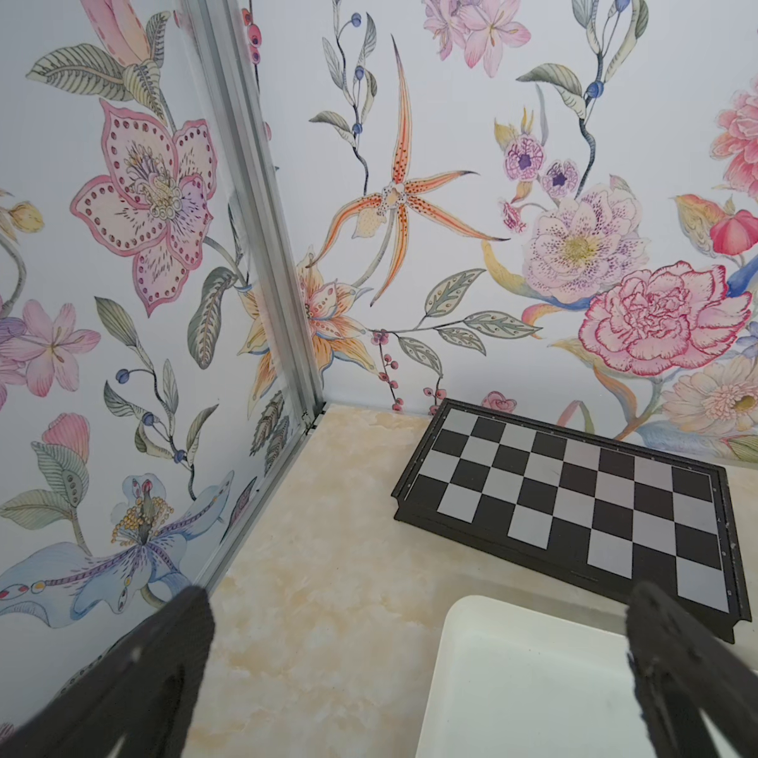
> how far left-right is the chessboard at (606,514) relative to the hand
Right 17.8cm
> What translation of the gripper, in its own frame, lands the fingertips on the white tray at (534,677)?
Right 9.0cm, down 26.7cm, forward 13.5cm
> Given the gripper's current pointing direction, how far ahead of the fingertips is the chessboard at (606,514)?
About 24.4cm
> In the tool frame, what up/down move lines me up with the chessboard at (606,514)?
Down 21.3cm
